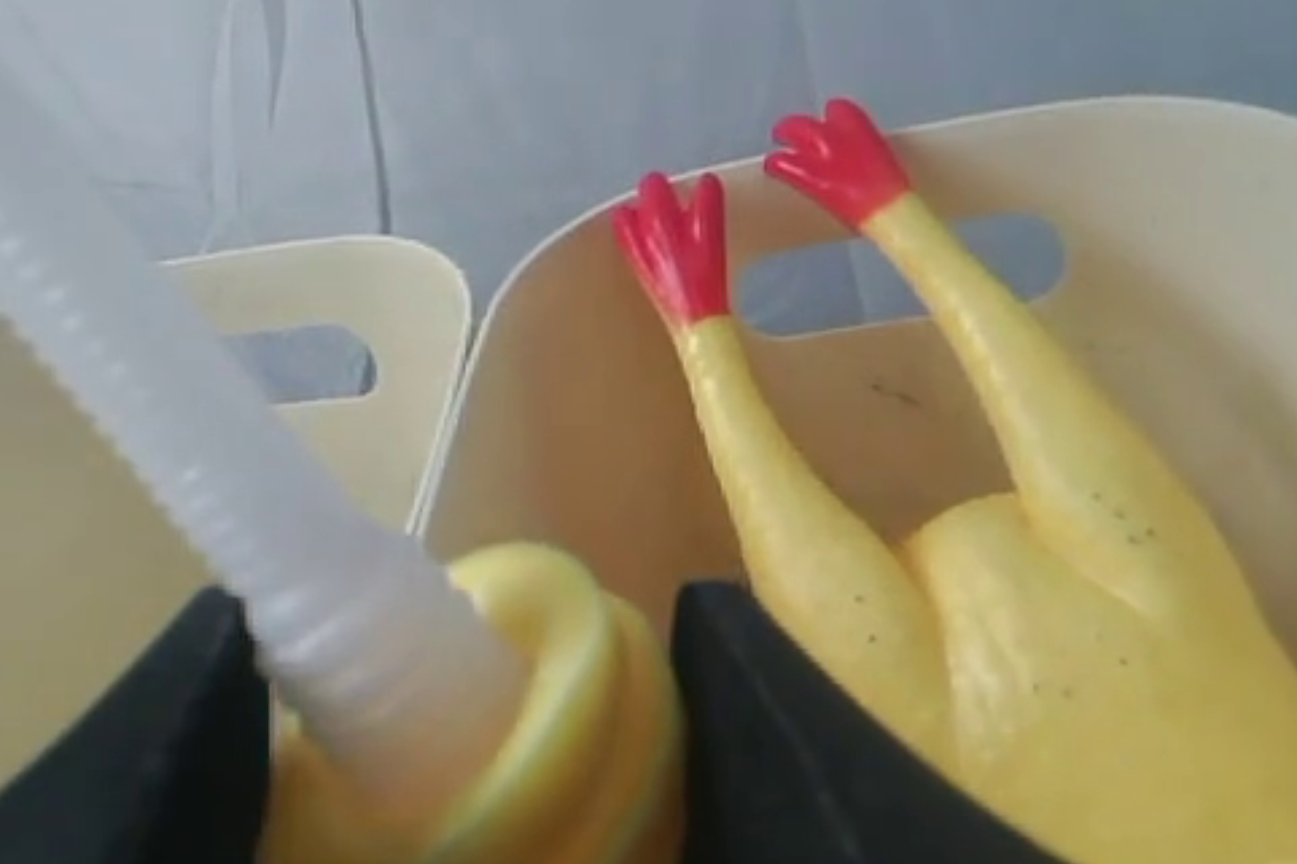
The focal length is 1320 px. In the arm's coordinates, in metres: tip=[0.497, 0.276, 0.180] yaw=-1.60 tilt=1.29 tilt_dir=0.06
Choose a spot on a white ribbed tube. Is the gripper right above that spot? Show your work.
White ribbed tube: at (122, 386)
Spot straight below the gripper: (463, 677)
Gap right in the image ≈ -0.015 m
Gap up in the image ≈ 0.001 m
Image right, in the arm's axes = (cos(yaw), sin(yaw)) = (cos(-1.60), sin(-1.60)) = (-0.029, -1.000)
Image up, in the arm's axes = (-sin(yaw), cos(yaw)) = (1.000, -0.029)
Move = gap right × image right + gap up × image up = -0.015 × (-0.029, -1.000) + 0.001 × (1.000, -0.029) = (0.001, 0.015) m
New position = tip + move = (0.497, 0.276) + (0.001, 0.015) = (0.498, 0.291) m
Distance to move = √(0.001² + 0.015²) = 0.015 m
Lined up (within 0.02 m)? 0.015 < 0.02, so yes
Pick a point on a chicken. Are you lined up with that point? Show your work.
Chicken: at (501, 838)
Spot straight below the gripper: (463, 677)
Gap right in the image ≈ 0.006 m
Gap up in the image ≈ -0.024 m
Image right, in the arm's axes = (cos(yaw), sin(yaw)) = (cos(-1.60), sin(-1.60)) = (-0.029, -1.000)
Image up, in the arm's axes = (-sin(yaw), cos(yaw)) = (1.000, -0.029)
Move = gap right × image right + gap up × image up = 0.006 × (-0.029, -1.000) + (-0.024) × (1.000, -0.029) = (-0.024, -0.005) m
New position = tip + move = (0.497, 0.276) + (-0.024, -0.005) = (0.473, 0.271) m
Distance to move = √((-0.024)² + (-0.005)²) = 0.025 m
Lined up (within 0.02 m)? 0.025 ≥ 0.02, so no
